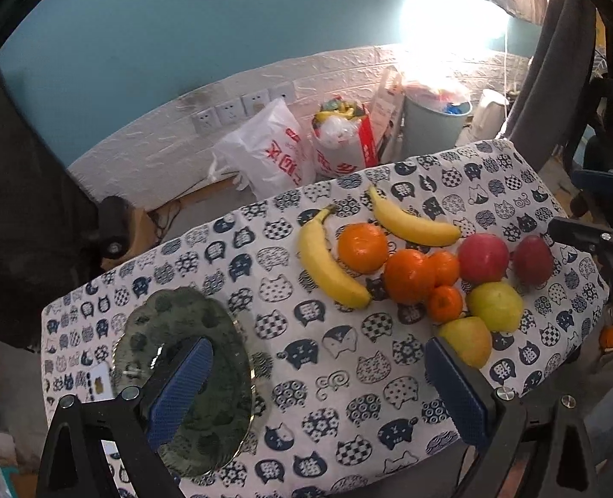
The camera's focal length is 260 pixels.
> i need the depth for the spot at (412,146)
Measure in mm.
About 846 mm
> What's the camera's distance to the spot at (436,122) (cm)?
About 68.3 cm
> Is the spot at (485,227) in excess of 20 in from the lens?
No
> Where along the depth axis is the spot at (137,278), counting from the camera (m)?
About 0.375 m
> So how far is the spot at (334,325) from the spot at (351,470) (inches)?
About 7.0 in
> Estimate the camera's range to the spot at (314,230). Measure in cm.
About 34.6 cm
